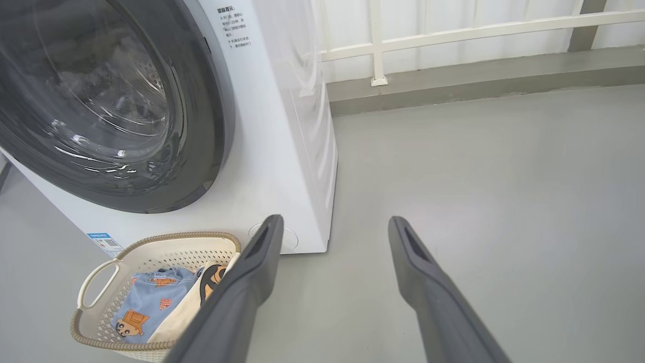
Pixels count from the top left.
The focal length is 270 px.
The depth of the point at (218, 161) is 41.8 cm.
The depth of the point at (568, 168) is 70.7 cm.
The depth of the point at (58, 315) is 63.0 cm.
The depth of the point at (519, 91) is 108.3 cm.
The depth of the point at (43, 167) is 48.6 cm.
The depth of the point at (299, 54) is 52.6 cm.
